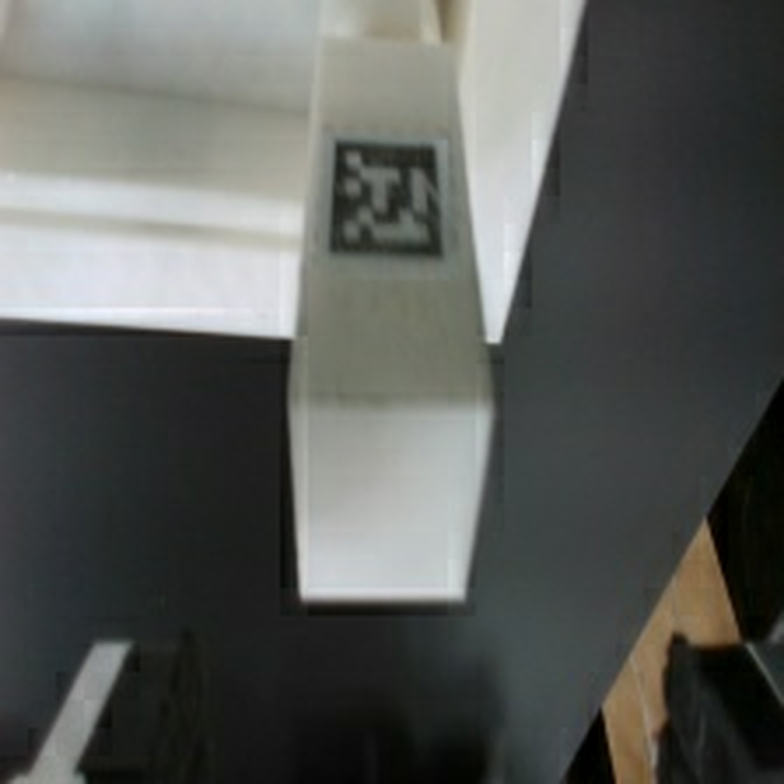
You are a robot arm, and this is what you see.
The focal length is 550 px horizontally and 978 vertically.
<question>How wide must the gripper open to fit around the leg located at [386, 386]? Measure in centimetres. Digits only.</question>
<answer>3.0</answer>
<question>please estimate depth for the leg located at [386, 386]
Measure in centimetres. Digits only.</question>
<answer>8.5</answer>
